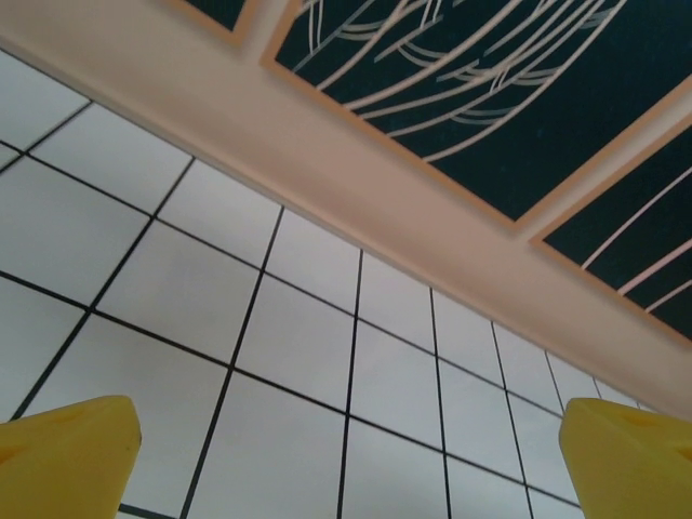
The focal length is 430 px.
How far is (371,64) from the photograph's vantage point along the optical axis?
385 mm

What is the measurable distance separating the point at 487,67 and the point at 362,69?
111 millimetres

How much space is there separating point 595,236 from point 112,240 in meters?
0.489

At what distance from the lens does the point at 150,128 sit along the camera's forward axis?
0.416m

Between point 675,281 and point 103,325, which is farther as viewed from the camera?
point 675,281

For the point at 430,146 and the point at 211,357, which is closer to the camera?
the point at 211,357

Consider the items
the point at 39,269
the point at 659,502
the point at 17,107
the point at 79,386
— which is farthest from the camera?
the point at 17,107

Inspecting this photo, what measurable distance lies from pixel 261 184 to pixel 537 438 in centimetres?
40.0

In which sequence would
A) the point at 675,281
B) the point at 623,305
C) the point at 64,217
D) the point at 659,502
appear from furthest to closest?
the point at 623,305
the point at 675,281
the point at 64,217
the point at 659,502

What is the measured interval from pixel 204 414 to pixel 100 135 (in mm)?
260

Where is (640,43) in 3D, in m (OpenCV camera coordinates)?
(0.248, -0.182, 0.354)

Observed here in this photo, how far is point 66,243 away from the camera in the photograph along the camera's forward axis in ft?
0.961

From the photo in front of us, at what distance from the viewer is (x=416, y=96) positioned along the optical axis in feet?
1.312

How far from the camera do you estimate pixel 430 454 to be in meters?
0.358

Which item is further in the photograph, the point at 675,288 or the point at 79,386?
the point at 675,288

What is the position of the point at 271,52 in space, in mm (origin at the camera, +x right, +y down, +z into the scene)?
(-65, -190, 386)

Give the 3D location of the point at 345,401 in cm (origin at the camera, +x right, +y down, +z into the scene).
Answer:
(0.1, 11.2, 34.3)

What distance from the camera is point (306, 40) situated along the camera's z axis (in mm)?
376

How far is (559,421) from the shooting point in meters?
0.492

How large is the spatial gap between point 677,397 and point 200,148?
2.576 feet

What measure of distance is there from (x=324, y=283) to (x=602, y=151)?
30.3 cm

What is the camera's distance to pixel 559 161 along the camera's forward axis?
0.430 m

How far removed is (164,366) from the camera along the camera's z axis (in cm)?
28.0
